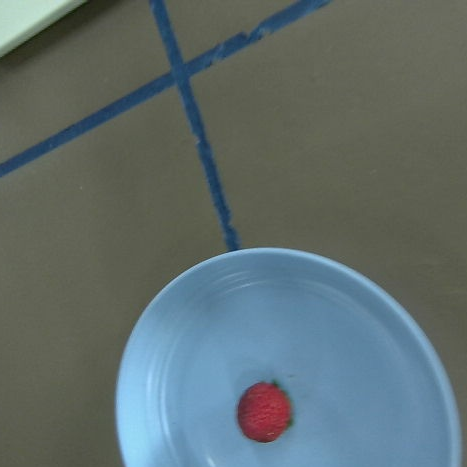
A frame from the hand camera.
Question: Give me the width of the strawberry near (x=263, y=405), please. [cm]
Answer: 3.2 cm

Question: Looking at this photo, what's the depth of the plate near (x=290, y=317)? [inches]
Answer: 10.7 in

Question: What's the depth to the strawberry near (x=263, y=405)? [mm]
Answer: 259 mm

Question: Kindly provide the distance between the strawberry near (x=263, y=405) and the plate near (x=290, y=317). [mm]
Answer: 51 mm

